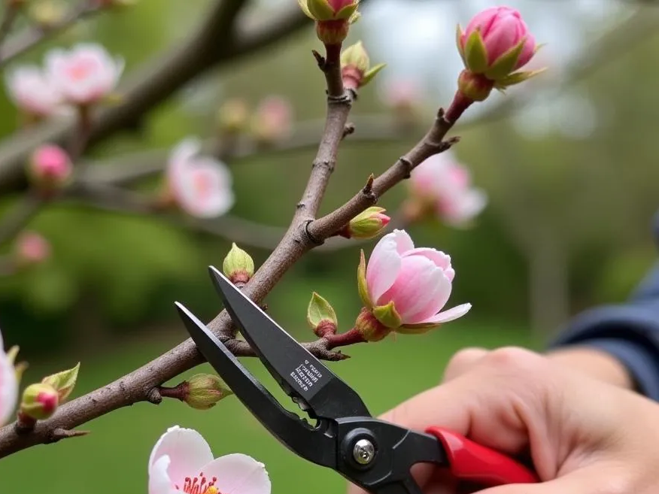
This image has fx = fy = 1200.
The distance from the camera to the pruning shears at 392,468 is 43.8 cm.
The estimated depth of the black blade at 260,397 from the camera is 38.1 cm.
